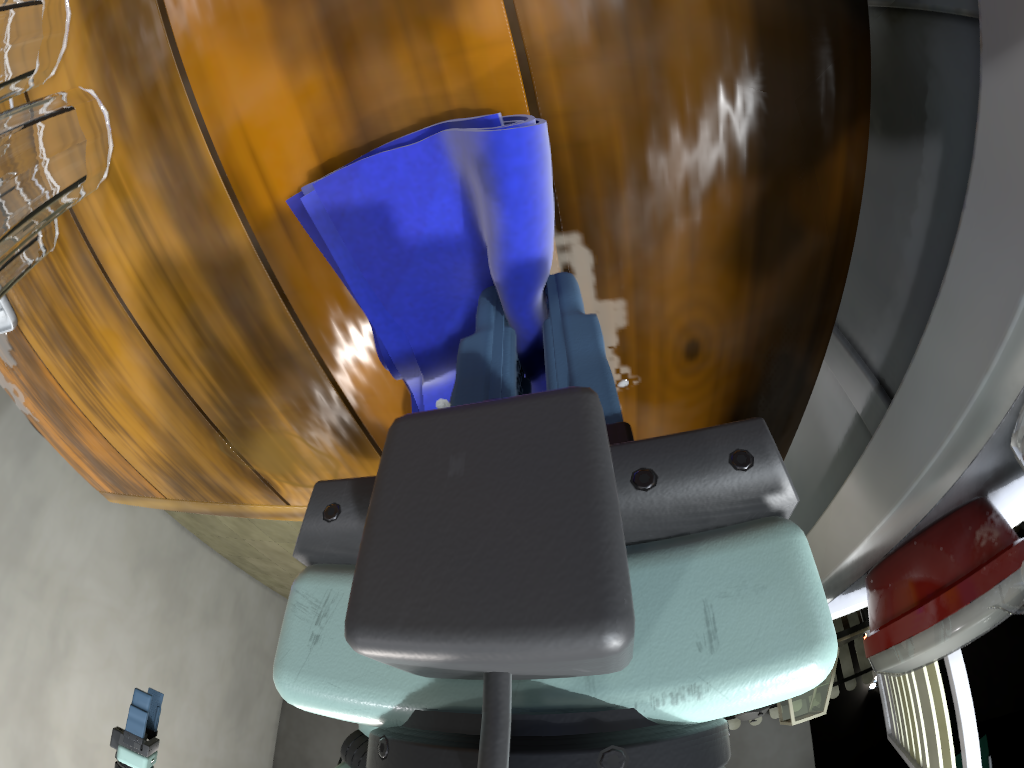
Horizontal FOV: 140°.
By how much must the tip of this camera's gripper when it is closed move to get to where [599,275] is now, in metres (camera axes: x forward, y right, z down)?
(0.004, 0.026, -0.015)

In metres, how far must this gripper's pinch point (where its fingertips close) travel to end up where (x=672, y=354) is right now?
0.075

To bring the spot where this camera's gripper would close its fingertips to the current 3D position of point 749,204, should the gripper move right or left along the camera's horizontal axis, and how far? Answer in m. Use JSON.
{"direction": "right", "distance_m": 0.083}

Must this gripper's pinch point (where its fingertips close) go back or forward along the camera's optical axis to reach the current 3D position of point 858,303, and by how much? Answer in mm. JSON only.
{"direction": "forward", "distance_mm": 53}

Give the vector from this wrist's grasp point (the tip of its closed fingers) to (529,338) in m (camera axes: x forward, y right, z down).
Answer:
(-0.025, -0.003, 0.014)

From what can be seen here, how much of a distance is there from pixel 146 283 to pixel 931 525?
1.632 ft

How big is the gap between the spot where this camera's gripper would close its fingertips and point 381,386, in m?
0.093

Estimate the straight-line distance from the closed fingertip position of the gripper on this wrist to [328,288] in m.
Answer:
0.088

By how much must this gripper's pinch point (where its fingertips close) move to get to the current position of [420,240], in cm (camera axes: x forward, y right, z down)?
(-2.5, -3.8, -2.0)

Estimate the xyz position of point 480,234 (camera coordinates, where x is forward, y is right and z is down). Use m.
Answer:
(0.131, -0.010, -0.049)

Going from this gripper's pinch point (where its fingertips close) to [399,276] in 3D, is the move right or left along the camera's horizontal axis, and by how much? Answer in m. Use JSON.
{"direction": "left", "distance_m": 0.047}

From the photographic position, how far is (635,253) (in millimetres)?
152

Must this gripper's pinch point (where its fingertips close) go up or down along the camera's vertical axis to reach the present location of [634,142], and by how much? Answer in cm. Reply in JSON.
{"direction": "up", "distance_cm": 5.4}

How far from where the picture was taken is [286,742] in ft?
7.269

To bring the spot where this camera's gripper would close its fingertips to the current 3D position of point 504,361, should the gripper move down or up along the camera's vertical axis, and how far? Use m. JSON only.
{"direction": "down", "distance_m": 0.022}

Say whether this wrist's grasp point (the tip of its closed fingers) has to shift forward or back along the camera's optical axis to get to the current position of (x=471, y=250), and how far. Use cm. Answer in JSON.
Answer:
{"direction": "back", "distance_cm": 1.9}

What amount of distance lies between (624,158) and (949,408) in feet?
0.559

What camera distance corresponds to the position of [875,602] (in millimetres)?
192

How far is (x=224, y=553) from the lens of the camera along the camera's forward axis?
242.0 centimetres

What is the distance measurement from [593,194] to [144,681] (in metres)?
3.287
